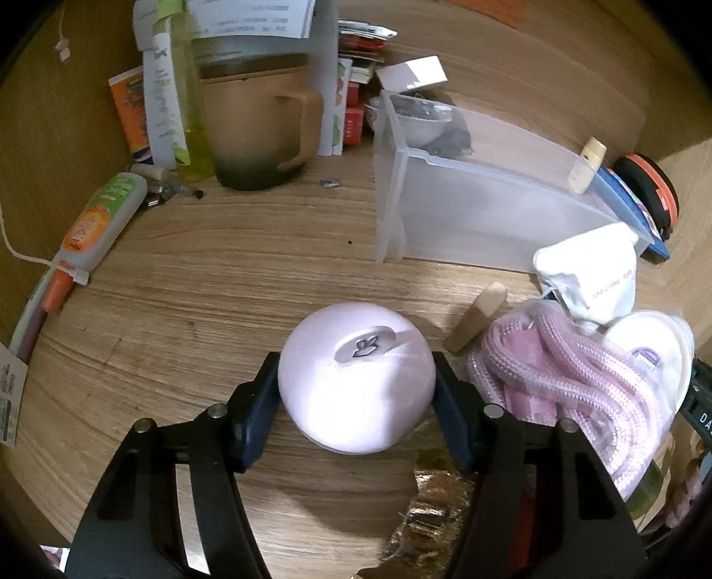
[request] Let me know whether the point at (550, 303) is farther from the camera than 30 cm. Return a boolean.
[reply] false
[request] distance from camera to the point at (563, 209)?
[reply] 13.0 cm
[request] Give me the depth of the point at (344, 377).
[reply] 8.1 cm
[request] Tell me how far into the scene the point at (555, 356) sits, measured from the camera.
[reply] 10.1 cm
